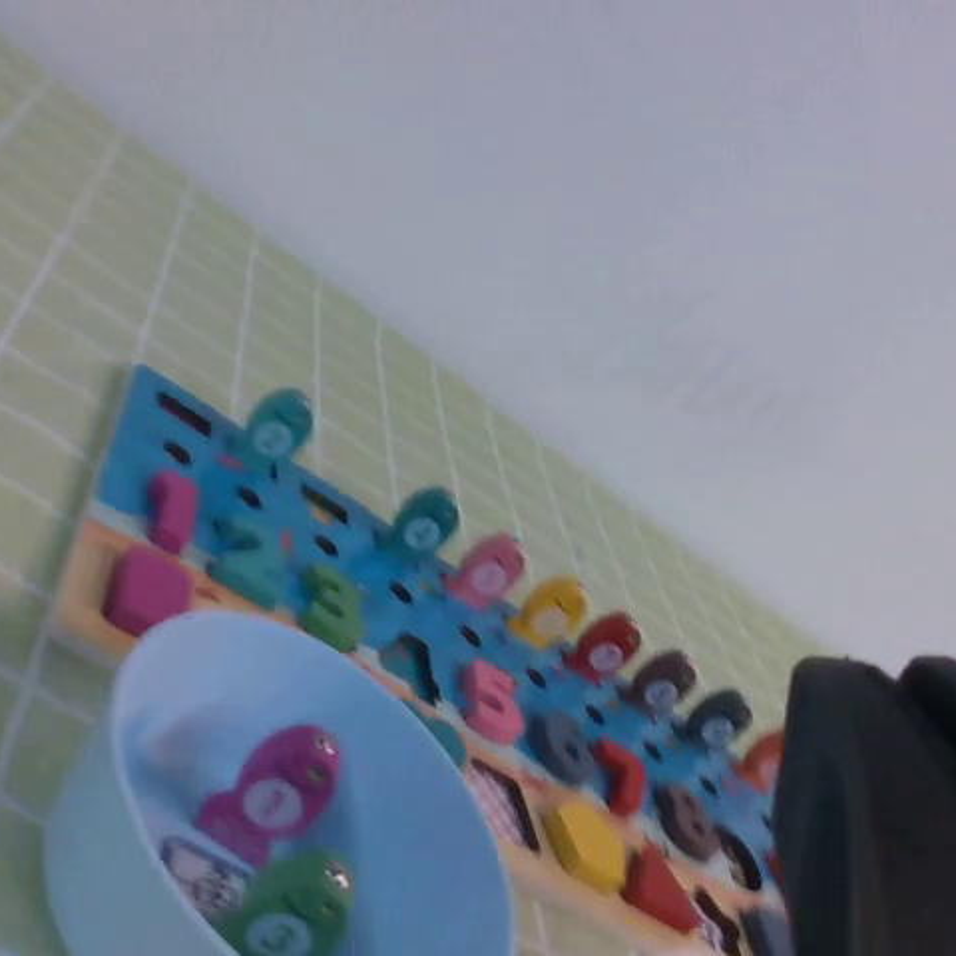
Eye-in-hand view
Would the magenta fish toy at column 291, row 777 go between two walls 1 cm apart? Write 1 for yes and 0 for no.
0
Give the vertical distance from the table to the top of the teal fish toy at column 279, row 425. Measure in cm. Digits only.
3.9
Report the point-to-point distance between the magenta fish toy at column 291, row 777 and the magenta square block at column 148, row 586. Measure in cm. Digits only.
8.6
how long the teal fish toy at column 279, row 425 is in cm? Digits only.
3.7
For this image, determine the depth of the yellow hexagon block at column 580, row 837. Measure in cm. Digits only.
43.3
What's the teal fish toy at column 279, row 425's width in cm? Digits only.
2.4
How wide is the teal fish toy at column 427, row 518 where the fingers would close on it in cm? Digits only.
2.4
